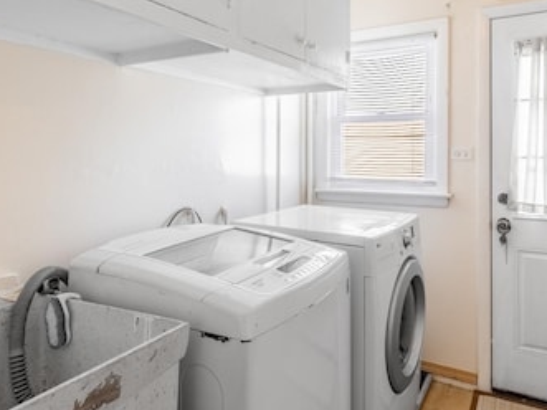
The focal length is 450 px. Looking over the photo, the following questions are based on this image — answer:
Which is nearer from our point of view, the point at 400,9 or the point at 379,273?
the point at 379,273

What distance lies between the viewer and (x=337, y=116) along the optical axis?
117 inches

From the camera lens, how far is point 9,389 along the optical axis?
4.10ft

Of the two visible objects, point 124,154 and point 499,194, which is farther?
point 499,194

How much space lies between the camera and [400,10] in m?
2.62

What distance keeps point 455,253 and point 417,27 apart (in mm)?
1366

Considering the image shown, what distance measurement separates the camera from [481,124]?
243 cm

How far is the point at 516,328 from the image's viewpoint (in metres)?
2.48

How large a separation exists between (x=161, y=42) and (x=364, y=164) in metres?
1.78

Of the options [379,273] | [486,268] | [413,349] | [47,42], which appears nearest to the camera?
[47,42]

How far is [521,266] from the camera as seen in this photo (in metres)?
2.43

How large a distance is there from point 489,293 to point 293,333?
172 centimetres

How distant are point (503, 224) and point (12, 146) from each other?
232cm

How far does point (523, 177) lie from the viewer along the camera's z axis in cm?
237

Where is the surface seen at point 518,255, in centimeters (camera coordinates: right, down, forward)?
(135, 27, 243)

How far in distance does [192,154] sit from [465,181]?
1557 millimetres

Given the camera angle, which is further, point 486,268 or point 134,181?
point 486,268

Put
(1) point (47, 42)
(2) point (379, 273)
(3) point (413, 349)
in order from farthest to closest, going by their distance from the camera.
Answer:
(3) point (413, 349) > (2) point (379, 273) > (1) point (47, 42)

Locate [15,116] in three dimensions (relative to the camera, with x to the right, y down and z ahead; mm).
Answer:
(-773, -274, 1373)

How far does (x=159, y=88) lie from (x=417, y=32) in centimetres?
163

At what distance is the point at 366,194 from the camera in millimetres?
2854

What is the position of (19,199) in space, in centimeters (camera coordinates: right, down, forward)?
(-77, -3, 141)

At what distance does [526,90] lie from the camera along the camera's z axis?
90.6 inches
